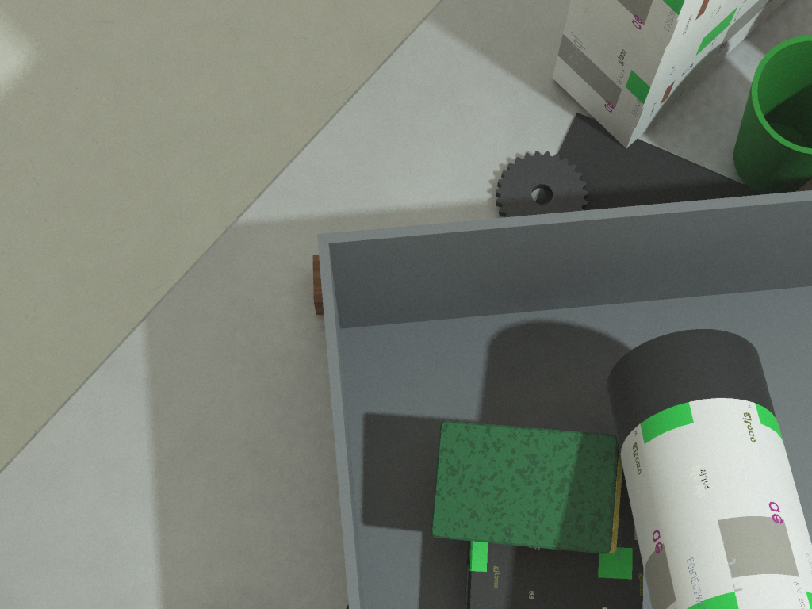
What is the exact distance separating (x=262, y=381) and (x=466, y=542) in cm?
14.3

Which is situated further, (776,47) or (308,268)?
(308,268)

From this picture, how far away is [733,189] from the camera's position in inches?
37.66

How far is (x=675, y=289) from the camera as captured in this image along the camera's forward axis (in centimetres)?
91.8

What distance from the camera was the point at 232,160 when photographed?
1.71 m

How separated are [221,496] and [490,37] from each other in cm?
30.5

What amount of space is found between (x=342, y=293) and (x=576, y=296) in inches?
5.29

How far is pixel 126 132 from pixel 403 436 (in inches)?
34.71

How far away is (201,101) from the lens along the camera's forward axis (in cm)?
172.7

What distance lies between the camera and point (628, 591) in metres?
0.85

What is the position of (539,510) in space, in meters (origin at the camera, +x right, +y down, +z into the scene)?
(0.066, 0.101, 0.831)

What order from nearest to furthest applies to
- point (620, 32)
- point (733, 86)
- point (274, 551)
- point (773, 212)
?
point (773, 212), point (620, 32), point (274, 551), point (733, 86)

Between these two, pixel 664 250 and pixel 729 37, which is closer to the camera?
pixel 664 250

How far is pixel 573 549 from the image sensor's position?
2.707 ft

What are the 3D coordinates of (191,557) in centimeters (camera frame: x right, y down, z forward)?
(-11.5, 13.6, 90.5)

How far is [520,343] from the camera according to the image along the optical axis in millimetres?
933

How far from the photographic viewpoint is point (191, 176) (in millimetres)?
1707
